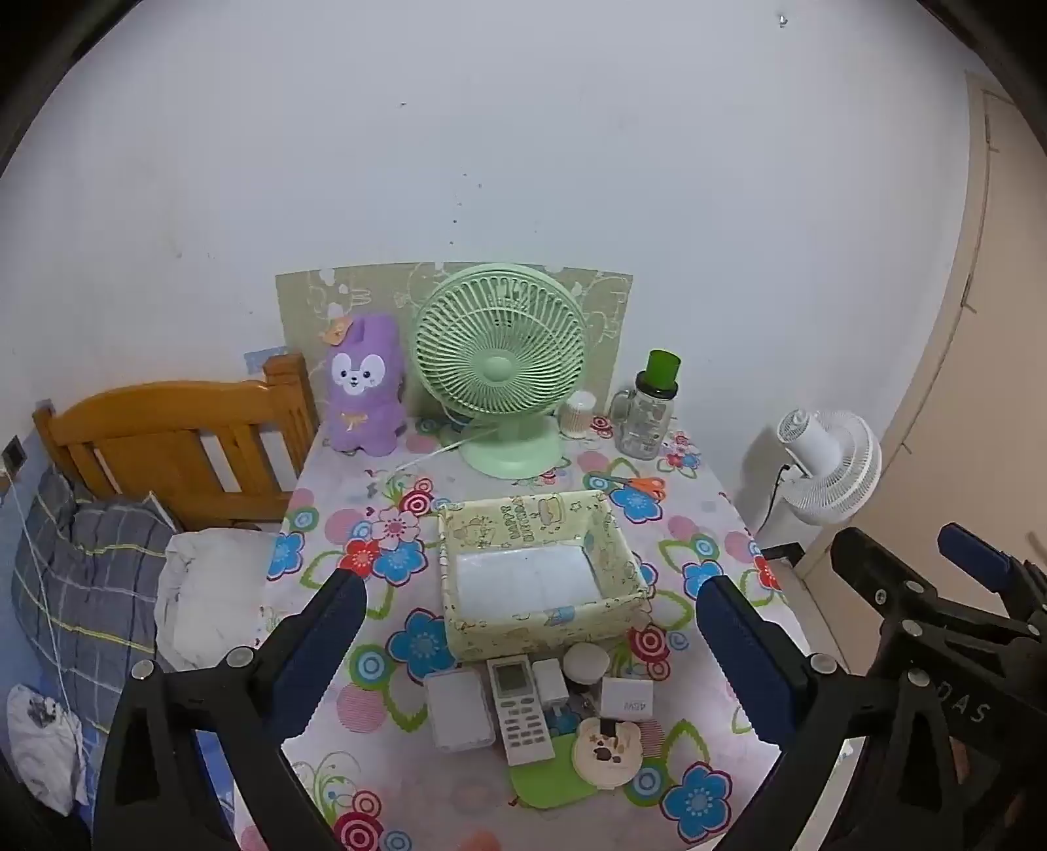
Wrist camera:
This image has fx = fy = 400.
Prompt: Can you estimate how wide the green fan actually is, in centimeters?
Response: 20.7

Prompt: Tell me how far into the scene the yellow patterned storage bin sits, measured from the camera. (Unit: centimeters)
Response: 49.0

